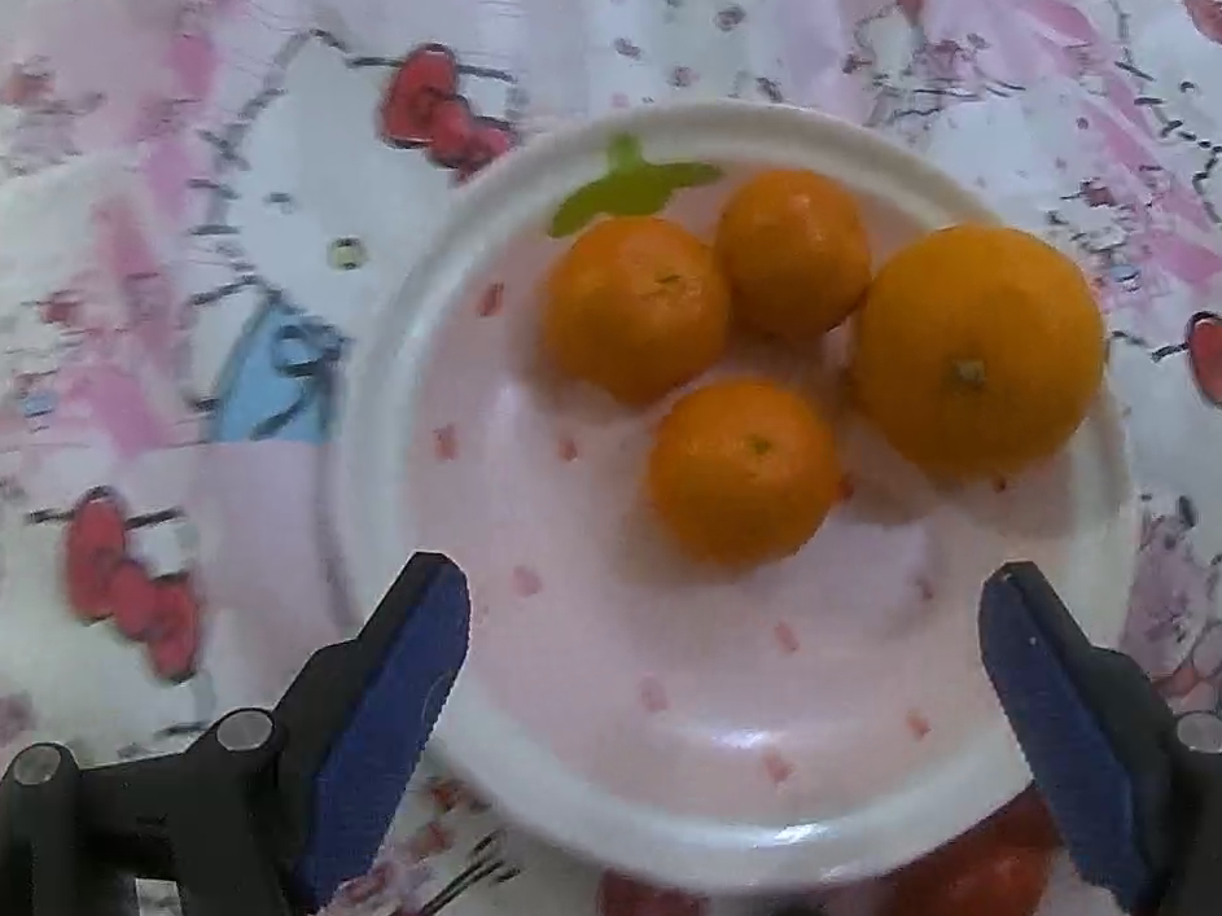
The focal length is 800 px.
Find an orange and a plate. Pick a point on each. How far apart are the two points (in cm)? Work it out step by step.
Orange: at (979, 332), depth ~ 17.0 cm
Plate: at (784, 724), depth ~ 17.7 cm
Offset in the image plane ~ 10.2 cm
Depth offset = 17.7 - 17.0 = 0.7 cm
Total distance = sqrt(offset in the image plane**2 + depth offset**2) = sqrt(10.2**2 + 0.7**2) = 10.2 cm
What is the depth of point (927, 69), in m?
0.254
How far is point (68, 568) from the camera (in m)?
0.137
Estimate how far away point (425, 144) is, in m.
0.213
